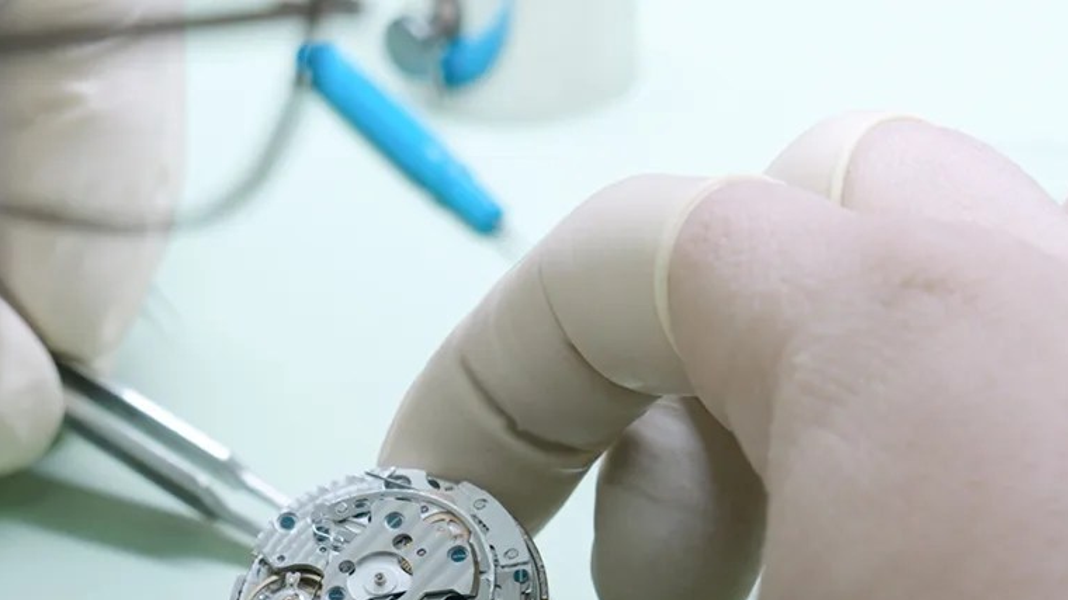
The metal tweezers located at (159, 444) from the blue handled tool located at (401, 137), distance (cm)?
6.0
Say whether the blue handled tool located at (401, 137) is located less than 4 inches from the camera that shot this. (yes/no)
no
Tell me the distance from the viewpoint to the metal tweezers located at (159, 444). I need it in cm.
20.8
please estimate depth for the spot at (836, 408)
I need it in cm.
13.5
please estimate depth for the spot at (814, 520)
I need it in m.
0.133
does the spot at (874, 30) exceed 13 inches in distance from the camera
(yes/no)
no
